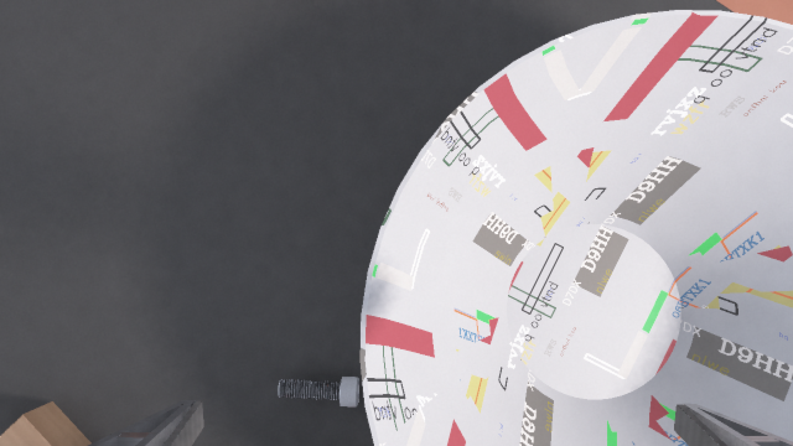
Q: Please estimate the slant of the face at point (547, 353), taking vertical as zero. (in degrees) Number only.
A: 90
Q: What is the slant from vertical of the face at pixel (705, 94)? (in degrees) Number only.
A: 34
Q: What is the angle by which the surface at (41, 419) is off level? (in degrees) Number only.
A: 90
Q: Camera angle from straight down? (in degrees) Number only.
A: 3
